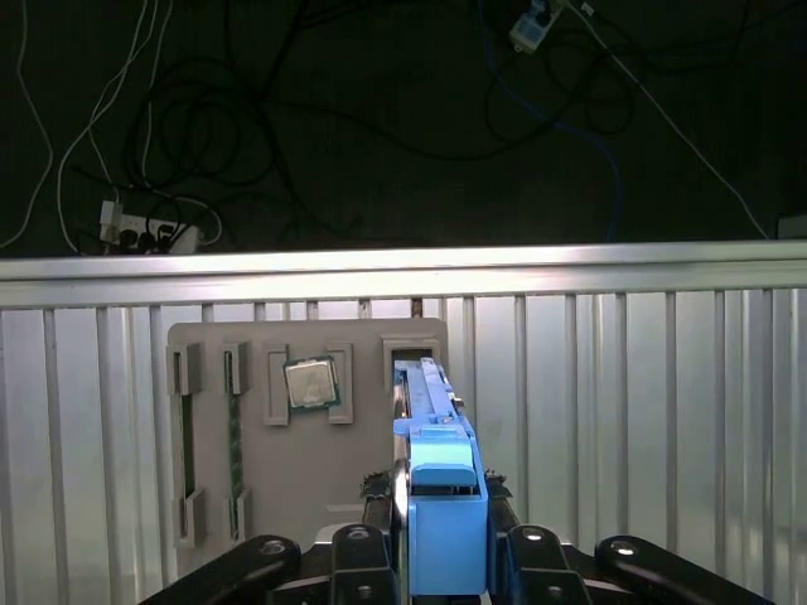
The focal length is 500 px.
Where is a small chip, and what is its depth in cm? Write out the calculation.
Position in the image: (312, 387)
Endpoints: (287, 387), (335, 380)
Size in pixels = sqrt((335 - 287)^2 + (387 - 380)^2) = 49 px
Real size: about 3.5 cm
Depth = focal length * real size / size in pixels = 500 * 3.5 / 49 = 35.7 cm
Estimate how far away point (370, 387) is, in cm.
37.2
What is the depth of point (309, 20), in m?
1.182
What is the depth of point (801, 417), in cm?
39.6
